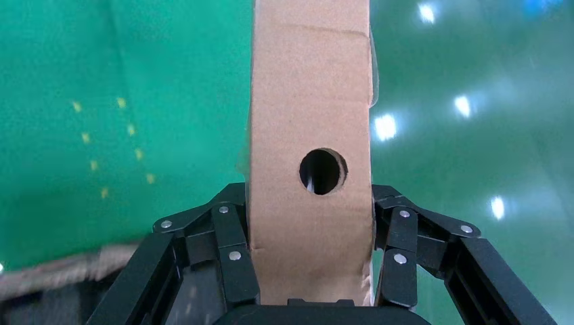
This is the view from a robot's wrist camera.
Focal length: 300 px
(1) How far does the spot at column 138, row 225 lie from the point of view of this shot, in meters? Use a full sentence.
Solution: The distance between the lens and the spot at column 138, row 225 is 0.521 m.
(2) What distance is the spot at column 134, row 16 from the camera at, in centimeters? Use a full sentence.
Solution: In camera coordinates, the spot at column 134, row 16 has a depth of 58.2 cm.
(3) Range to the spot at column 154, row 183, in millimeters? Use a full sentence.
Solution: Measured from the camera, the spot at column 154, row 183 is 543 mm away.
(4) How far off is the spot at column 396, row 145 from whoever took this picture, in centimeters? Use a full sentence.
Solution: In camera coordinates, the spot at column 396, row 145 has a depth of 69.8 cm.
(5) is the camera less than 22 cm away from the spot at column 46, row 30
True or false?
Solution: false
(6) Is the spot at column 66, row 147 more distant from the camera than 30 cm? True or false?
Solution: true
